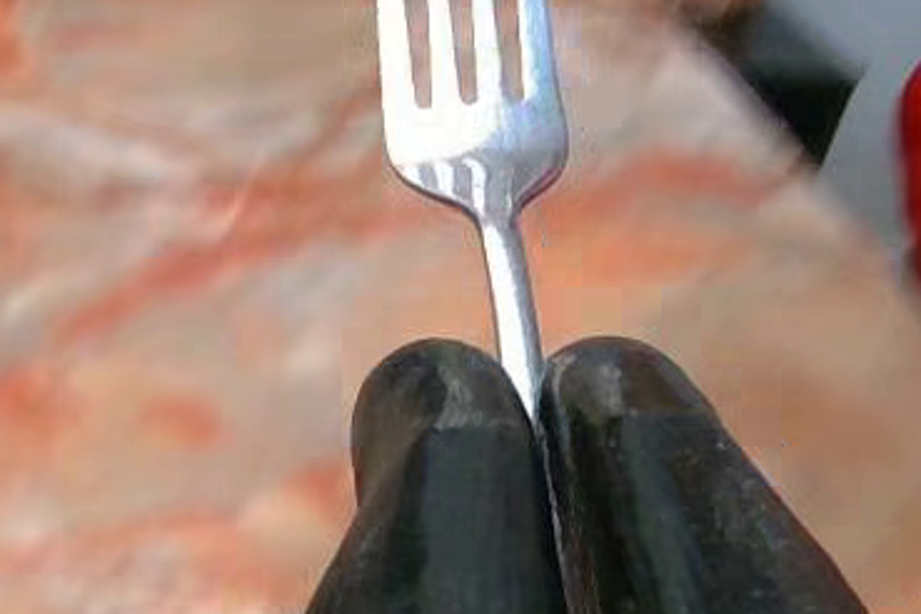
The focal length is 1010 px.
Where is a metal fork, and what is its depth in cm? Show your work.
Pixel: (485, 155)
Opposite edges: (388, 145), (564, 120)
Apparent size = sqrt((564 - 388)**2 + (145 - 120)**2) = 178 px
Real size ~ 2.2 cm
Depth = focal length * real size / apparent size = 1010 * 2.2 / 178 = 12.5 cm
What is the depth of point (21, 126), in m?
0.396
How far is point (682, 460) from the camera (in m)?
0.073
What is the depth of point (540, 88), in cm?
12.5
